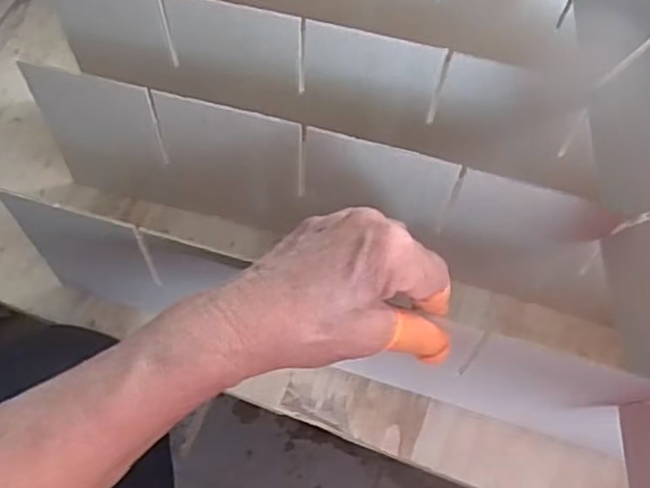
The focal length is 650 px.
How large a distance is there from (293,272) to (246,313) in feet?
0.097

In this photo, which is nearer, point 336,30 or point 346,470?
point 336,30

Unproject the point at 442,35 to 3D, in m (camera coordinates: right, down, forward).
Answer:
(0.102, -0.180, 0.564)

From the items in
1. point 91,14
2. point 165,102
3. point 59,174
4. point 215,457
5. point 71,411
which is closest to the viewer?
point 71,411

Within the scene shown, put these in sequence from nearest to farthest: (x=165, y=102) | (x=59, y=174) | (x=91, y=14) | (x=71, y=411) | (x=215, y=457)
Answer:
(x=71, y=411) → (x=165, y=102) → (x=91, y=14) → (x=59, y=174) → (x=215, y=457)

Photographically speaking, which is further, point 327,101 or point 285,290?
point 327,101

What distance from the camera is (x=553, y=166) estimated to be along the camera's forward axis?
486mm

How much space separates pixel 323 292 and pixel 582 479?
264mm

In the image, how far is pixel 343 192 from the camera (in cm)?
44.0

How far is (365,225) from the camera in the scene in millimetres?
303

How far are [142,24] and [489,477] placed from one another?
39.6 centimetres

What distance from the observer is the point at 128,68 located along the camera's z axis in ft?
1.661

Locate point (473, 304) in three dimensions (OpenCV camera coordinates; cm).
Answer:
(11.0, 4.5, 48.5)

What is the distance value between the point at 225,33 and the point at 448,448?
325mm

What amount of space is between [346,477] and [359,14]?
500mm

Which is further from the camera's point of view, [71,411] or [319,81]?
[319,81]

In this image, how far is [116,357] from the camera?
0.930 feet

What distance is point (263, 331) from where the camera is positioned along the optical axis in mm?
282

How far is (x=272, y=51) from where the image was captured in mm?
458

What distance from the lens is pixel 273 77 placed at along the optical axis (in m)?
0.486

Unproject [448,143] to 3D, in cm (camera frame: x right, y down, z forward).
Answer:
(9.3, -7.6, 49.4)

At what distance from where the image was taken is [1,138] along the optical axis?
0.535m

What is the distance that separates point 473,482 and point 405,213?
18.6cm
